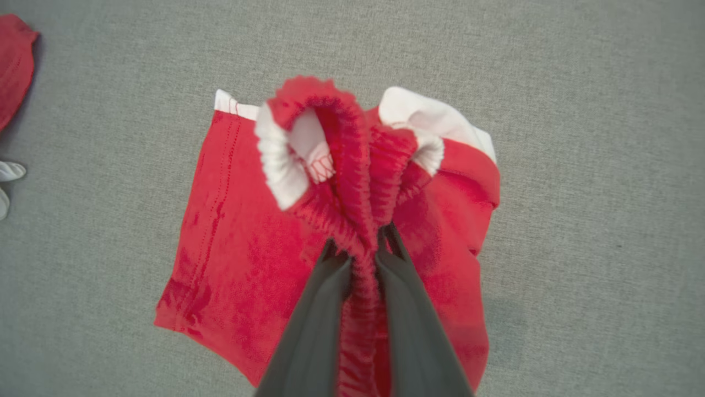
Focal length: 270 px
### Range to the red shorts at (231,236)?
179 mm

### Depth reading at the point at (141,127)?
196 mm

### So how far away from us is the point at (180,267) in this picture?
185 mm

### I'd like to know the distance between the point at (141,127) and the point at (388,25).
194 mm

### Work out how far the point at (69,281) is from the camera's viewpoint.
202 mm

### What's the 3D distance the red shorts at (231,236) to the point at (124,334)?
122 mm

### Guess how far the point at (124,334) is from the lens.
198 mm

